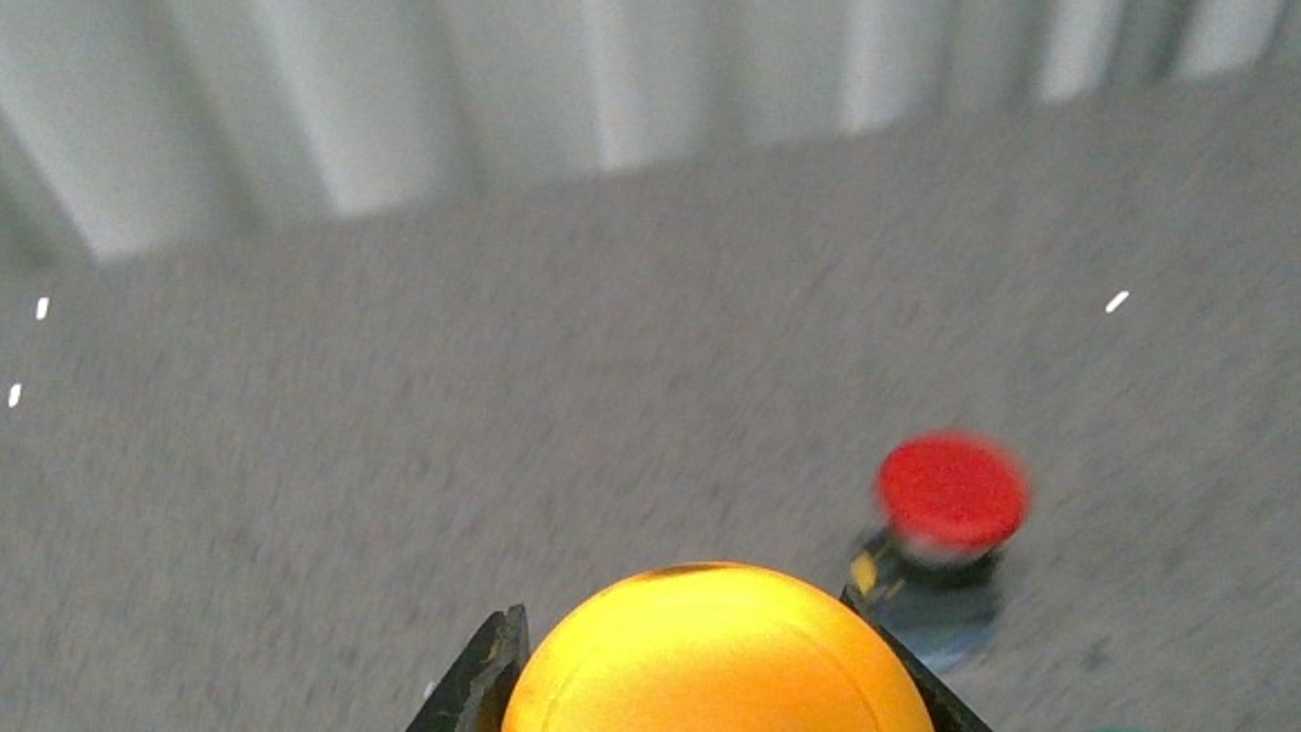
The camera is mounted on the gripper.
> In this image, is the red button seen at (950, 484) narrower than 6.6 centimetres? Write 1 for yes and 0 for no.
1
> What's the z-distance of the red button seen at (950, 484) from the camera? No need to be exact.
The red button seen at (950, 484) sits about 23 centimetres away.
